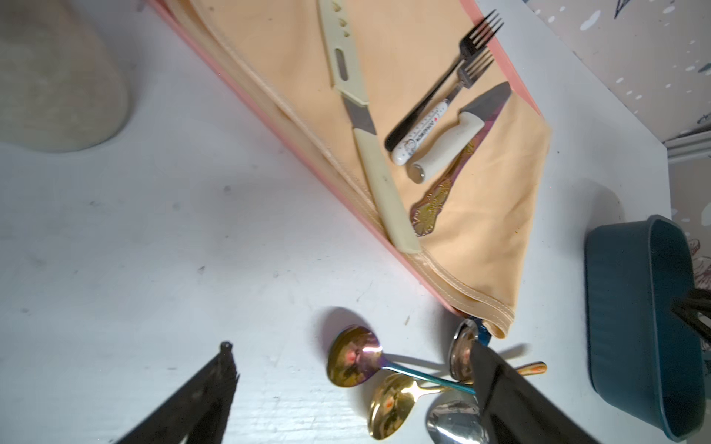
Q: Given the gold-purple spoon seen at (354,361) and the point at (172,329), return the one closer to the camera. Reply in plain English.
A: The point at (172,329), by the look of it.
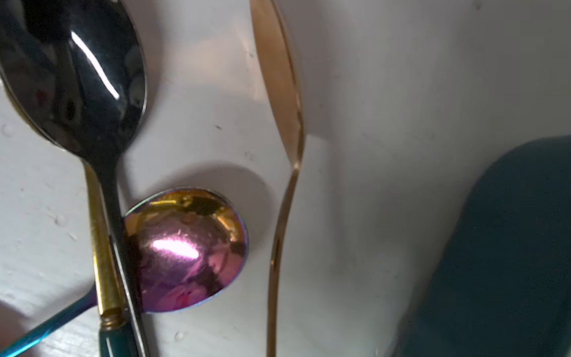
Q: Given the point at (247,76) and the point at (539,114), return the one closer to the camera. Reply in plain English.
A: The point at (247,76), by the look of it.
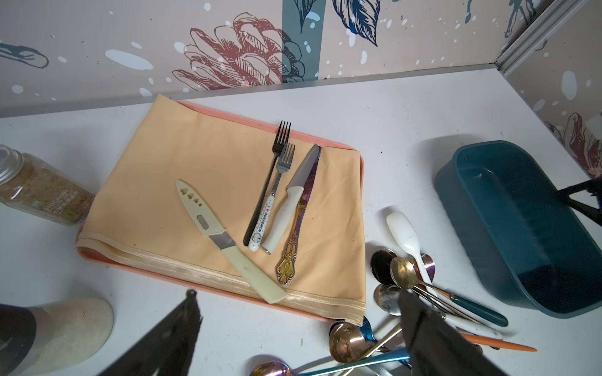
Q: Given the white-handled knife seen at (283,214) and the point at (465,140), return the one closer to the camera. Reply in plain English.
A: The white-handled knife seen at (283,214), by the look of it.
